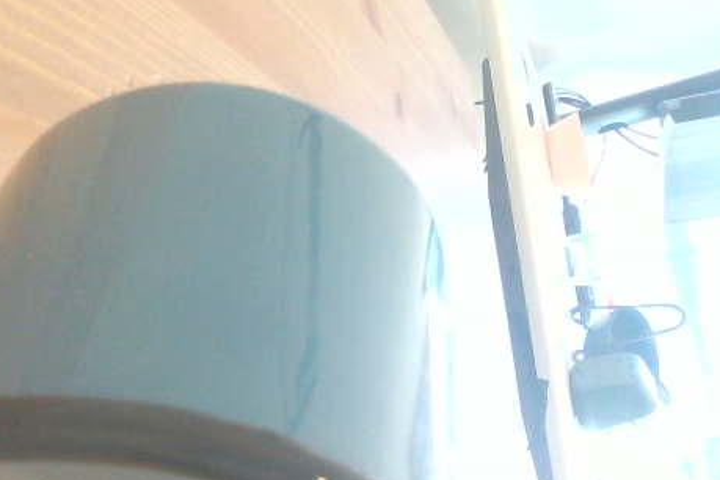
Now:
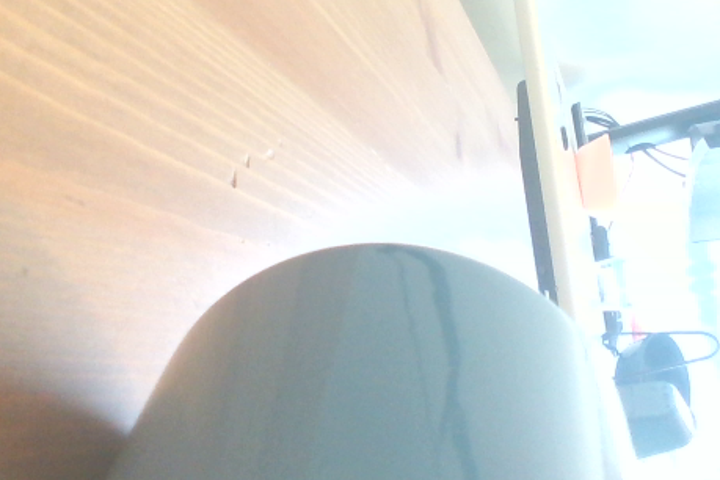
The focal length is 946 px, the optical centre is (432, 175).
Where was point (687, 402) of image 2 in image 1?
[654, 373]
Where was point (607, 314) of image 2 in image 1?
[579, 289]
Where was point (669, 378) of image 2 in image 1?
[635, 350]
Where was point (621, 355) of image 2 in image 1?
[590, 329]
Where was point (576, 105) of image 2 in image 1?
[547, 85]
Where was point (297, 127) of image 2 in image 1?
[194, 58]
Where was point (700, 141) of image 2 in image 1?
[667, 117]
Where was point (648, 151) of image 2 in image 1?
[621, 131]
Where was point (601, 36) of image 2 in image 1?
[570, 16]
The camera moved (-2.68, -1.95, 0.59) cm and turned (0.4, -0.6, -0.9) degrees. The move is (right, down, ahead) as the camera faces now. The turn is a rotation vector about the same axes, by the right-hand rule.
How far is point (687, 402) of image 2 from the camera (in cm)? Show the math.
In image 1: (654, 373)
Lens distortion: small
Without the rotation = (654, 373) rotated by (-0.4, 0.6, 0.9) degrees = (662, 384)
Parallax in x = 662 - 687 = -25 px
Pixels from centre = 662 - 432 = 230 px
Depth = (focal length * move right - pixels from centre * move ahead) / parallax = (946 * (-2.68) - 230 * 0.59) / (-25) = (-2535.28 - 135.7) / (-25) = -2670.98 / (-25) = 106.8 cm
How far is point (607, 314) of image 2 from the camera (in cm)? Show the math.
In image 1: (579, 289)
Lens distortion: small
Without the rotation = (579, 289) rotated by (-0.4, 0.6, 0.9) degrees = (587, 298)
Parallax in x = 587 - 607 = -20 px
Pixels from centre = 587 - 432 = 155 px
Depth = (focal length * move right - pixels from centre * move ahead) / parallax = (946 * (-2.68) - 155 * 0.59) / (-20) = (-2535.28 - 91.45) / (-20) = -2626.73 / (-20) = 131.3 cm
